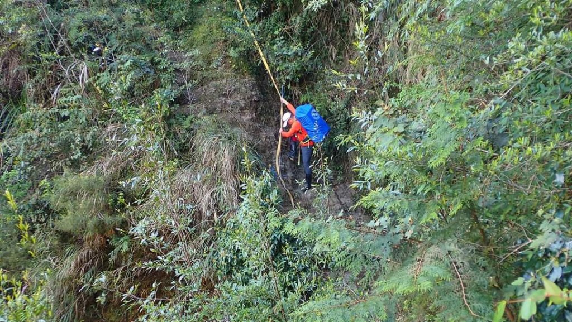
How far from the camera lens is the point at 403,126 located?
186cm

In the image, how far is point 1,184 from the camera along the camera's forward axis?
436cm

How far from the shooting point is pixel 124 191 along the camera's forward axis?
452 centimetres

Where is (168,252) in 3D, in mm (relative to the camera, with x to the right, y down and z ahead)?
(-1077, 843, 2961)

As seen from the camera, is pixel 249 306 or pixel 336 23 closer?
pixel 249 306

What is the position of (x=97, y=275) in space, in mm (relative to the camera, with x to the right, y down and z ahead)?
(-2343, 1423, 4000)

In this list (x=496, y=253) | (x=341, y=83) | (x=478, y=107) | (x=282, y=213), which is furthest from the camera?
(x=282, y=213)

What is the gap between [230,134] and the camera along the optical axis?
5066 mm

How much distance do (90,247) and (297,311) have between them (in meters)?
3.17

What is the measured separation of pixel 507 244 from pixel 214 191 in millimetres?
3479

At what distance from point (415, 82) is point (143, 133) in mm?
3507

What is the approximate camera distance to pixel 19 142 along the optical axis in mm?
4637

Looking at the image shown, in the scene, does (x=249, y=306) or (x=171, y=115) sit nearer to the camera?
(x=249, y=306)

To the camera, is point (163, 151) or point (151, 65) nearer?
point (163, 151)

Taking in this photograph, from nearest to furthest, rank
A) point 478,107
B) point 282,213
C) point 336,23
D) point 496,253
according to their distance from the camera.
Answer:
point 496,253 < point 478,107 < point 282,213 < point 336,23

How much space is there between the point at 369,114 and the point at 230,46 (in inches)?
176

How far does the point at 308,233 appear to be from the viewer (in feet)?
7.64

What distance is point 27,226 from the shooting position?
75.8 inches

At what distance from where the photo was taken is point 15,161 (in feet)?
14.8

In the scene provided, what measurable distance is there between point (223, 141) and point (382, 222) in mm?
3126

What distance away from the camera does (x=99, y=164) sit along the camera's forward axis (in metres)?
4.64

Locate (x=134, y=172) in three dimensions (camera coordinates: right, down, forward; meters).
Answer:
(-2.18, 0.16, 4.63)

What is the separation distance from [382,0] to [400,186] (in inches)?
77.5
